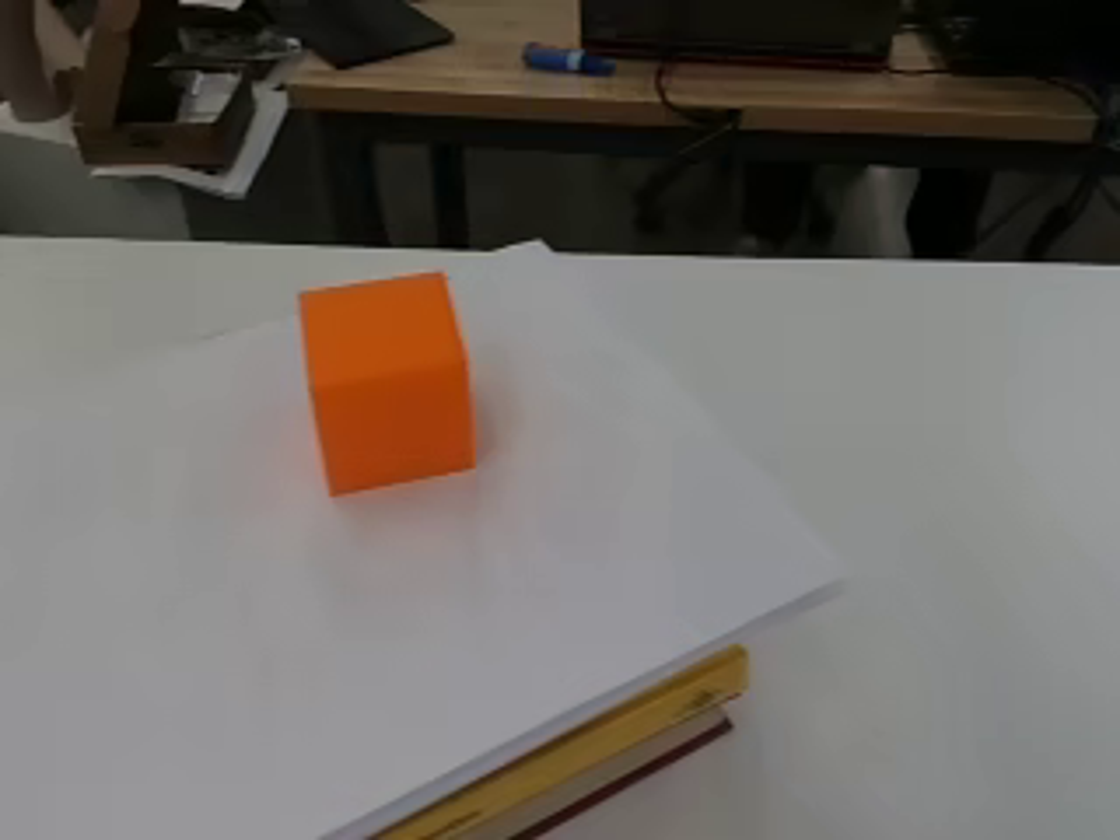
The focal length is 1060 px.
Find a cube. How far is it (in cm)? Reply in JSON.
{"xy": [386, 379], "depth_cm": 33.4}
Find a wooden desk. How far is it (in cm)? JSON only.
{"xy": [701, 96], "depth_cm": 121.5}
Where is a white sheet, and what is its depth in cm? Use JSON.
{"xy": [439, 593], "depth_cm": 32.7}
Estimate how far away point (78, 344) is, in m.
0.696
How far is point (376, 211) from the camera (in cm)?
142.5
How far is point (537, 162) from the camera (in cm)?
244.3
